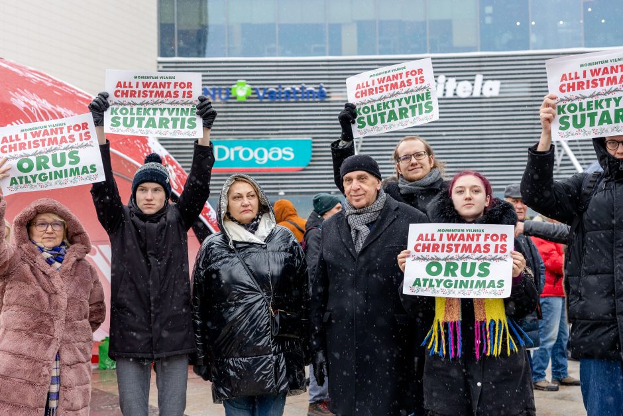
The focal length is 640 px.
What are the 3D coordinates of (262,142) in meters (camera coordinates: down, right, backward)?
(-2.03, -1.54, -19.92)

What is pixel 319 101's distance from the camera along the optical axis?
66.2 ft

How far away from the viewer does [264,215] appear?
4.13 metres

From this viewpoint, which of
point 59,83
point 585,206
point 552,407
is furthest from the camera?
point 59,83

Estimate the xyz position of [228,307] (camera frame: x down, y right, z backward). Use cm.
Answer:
(60, -50, -385)

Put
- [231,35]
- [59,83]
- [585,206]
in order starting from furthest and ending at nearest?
1. [231,35]
2. [59,83]
3. [585,206]

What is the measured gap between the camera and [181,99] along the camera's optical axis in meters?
4.33

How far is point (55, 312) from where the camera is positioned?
12.1 feet

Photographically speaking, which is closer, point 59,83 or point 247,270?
point 247,270

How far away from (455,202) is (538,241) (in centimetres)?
452

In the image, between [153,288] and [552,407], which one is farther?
[552,407]

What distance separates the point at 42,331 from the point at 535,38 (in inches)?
761

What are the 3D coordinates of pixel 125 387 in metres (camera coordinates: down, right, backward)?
(1.08, -1.12, -3.85)

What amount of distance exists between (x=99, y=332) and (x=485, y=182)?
580 centimetres

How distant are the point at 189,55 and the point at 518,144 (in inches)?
420

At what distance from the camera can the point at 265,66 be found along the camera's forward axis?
20188mm

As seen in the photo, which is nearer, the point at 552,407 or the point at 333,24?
the point at 552,407

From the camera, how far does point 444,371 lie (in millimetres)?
3365

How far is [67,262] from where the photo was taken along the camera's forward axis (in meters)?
3.84

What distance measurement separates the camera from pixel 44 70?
579 inches

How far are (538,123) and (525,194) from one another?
17982 millimetres

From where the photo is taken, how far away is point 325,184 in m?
19.9

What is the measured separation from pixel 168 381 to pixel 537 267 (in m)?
3.53
